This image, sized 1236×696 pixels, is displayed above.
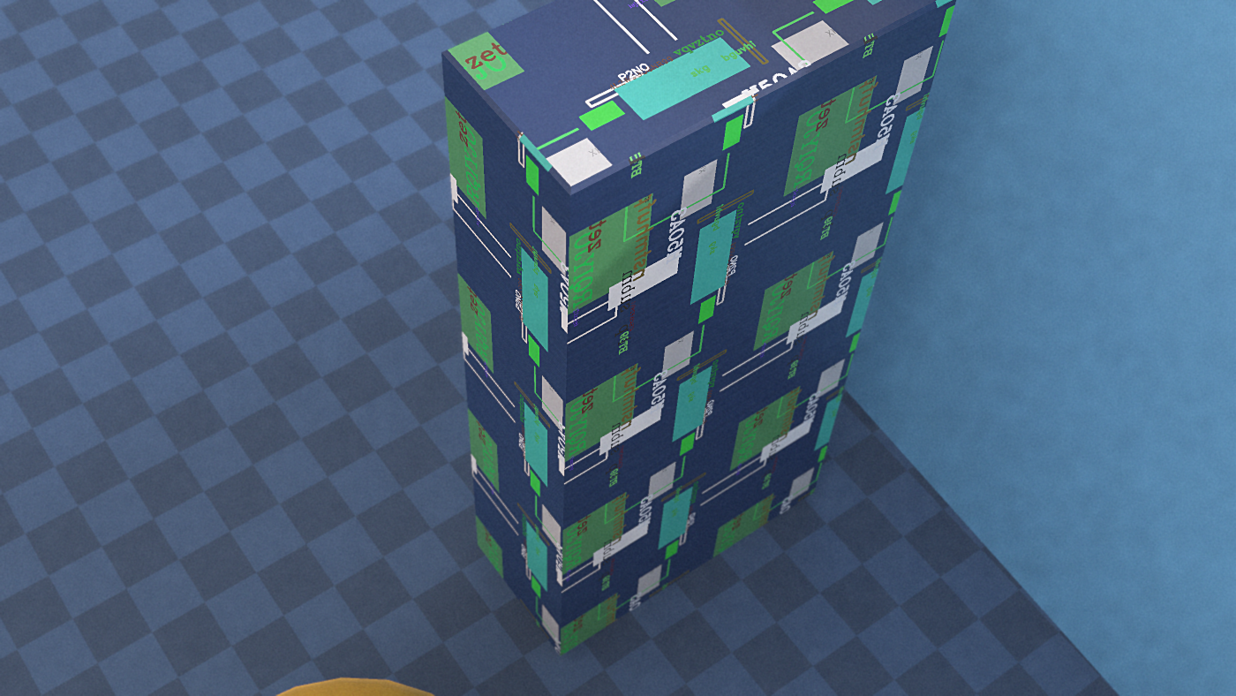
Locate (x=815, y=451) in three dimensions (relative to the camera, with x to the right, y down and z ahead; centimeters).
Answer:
(5.2, 2.7, 39.9)

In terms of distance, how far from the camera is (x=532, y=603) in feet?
1.275

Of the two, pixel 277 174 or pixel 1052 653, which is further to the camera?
pixel 277 174

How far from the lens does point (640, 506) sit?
0.353 metres

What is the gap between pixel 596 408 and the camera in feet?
0.997

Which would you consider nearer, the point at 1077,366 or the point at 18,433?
the point at 1077,366

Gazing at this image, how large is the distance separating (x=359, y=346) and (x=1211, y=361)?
23.8 cm

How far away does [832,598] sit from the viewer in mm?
404

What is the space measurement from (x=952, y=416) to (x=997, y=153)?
0.089 meters

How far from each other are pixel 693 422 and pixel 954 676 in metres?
0.112

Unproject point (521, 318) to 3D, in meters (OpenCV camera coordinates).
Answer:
(-0.019, -0.006, 0.292)

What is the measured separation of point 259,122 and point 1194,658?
32.0cm

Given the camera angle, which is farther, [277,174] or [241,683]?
[277,174]

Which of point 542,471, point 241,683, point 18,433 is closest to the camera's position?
point 542,471

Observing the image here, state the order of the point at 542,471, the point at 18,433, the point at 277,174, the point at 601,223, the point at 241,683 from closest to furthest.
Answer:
the point at 601,223
the point at 542,471
the point at 241,683
the point at 18,433
the point at 277,174

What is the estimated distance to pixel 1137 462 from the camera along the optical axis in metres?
0.341

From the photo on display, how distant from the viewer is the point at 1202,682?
35.8 centimetres

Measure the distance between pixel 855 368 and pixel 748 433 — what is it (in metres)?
0.081

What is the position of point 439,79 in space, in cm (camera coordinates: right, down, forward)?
(-5.9, -8.9, 50.8)

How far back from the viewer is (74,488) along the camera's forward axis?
16.30 inches

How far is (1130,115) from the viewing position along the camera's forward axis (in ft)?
0.965

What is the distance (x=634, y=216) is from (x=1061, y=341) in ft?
0.427

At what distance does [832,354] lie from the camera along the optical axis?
359mm
